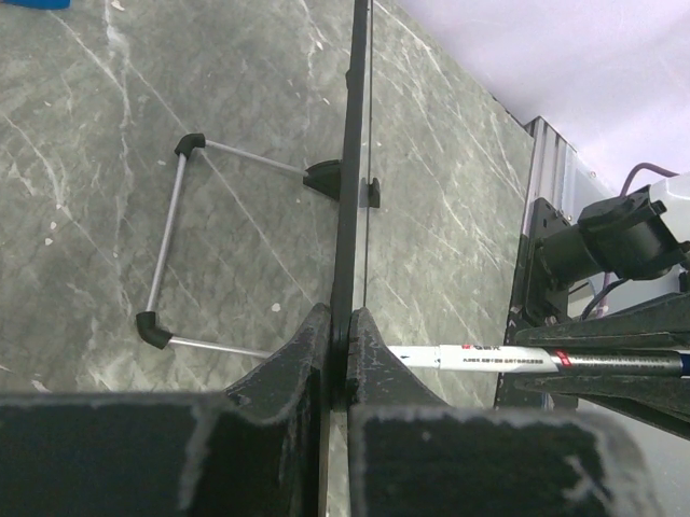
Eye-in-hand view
Measured from the camera, the surface at column 688, row 180 is 41.3 cm away.
As for the surface at column 311, row 63 and the surface at column 127, row 59, the farther away is the surface at column 311, row 63.
For the surface at column 82, row 302 versus the surface at column 230, row 312, the deeper object is the surface at column 230, row 312.
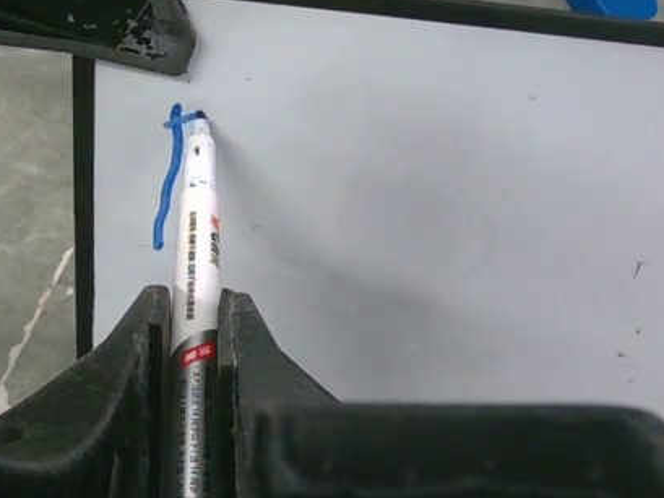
Measured from the camera, the surface at column 466, row 258 is 25.1 cm away.
As for the surface at column 0, row 346 and the surface at column 99, row 401, the farther away is the surface at column 0, row 346.
For the surface at column 650, row 224 versus the surface at column 508, row 41, the deeper object is the surface at column 650, row 224.
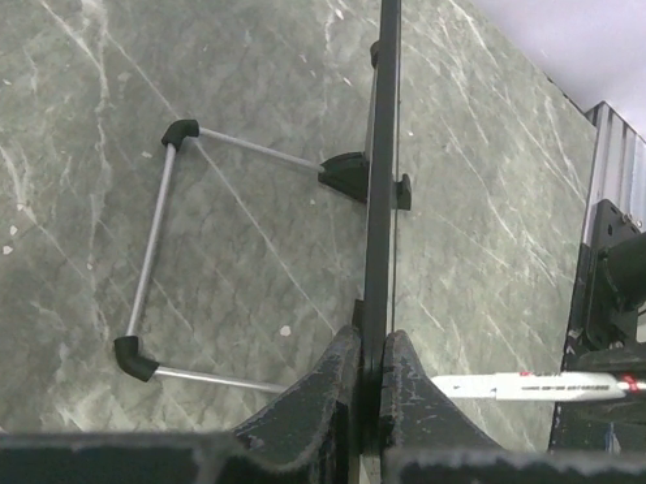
Measured from the camera, the surface at column 595, row 186 is 60.2 cm away.
As for the surface at column 598, row 480 and the surface at column 102, row 117, the farther away is the surface at column 102, row 117.
For the surface at column 198, row 234 versus the surface at column 326, row 102, the deeper object is the surface at column 326, row 102.
